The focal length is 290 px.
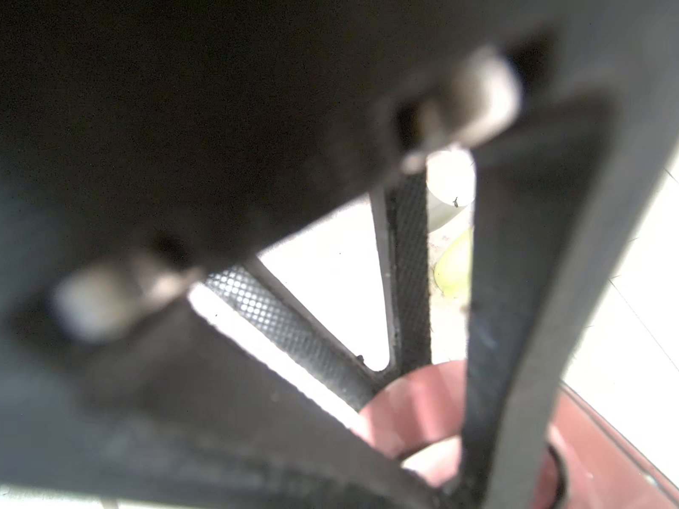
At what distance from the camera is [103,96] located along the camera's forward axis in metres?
0.024

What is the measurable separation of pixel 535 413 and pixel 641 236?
0.517m

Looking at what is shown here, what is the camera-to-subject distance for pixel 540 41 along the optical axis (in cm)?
2.6

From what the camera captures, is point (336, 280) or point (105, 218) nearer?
point (105, 218)

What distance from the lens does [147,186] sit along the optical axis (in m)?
0.021

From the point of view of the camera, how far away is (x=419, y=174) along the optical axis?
0.068 metres

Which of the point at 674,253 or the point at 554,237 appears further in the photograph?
the point at 674,253

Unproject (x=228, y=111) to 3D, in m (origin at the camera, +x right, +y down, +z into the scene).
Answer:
(-0.008, -0.010, 0.022)

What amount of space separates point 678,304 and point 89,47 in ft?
1.950

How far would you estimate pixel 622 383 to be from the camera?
456mm

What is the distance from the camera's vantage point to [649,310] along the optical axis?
0.400 metres

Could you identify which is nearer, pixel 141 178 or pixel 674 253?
pixel 141 178

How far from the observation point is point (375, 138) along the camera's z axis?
29 mm

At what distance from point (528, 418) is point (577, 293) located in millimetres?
21

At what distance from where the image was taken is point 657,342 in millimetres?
403

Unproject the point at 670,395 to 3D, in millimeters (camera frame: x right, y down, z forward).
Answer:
(495, 196, 406)
